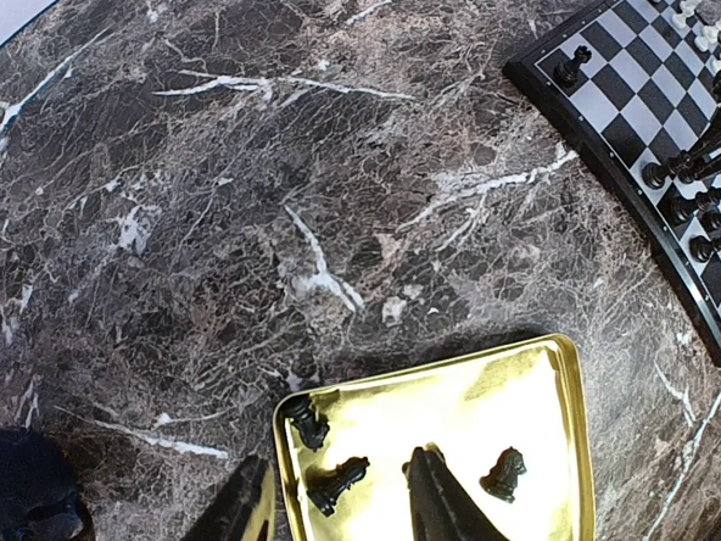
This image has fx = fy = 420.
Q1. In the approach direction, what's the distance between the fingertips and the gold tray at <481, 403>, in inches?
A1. Moving straight along its axis, the tool tip reaches the level of the gold tray at <481, 403> after 3.9 in.

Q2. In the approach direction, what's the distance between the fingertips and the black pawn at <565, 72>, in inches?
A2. Moving straight along its axis, the tool tip reaches the level of the black pawn at <565, 72> after 7.9 in.

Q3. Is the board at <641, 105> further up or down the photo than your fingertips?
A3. The board at <641, 105> is further up in the photo.

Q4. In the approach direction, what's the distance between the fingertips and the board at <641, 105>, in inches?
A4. Moving straight along its axis, the tool tip reaches the level of the board at <641, 105> after 7.9 in.

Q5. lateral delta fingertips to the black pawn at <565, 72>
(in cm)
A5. Compared with the fingertips, the black pawn at <565, 72> sits off to the side by 15.4 cm to the right.

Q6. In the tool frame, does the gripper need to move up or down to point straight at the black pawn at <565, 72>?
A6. To aim directly at the black pawn at <565, 72>, the end effector must shift, in its own frame, up.

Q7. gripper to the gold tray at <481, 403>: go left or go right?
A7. Measured against the claw, the gold tray at <481, 403> lies right.

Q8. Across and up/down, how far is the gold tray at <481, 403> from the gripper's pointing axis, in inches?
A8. Aligning the claw with the gold tray at <481, 403> in the gripper's own frame takes 3.2 in to the right and 3.1 in down.

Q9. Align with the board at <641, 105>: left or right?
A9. To line up with the board at <641, 105>, the gripper must shift right.

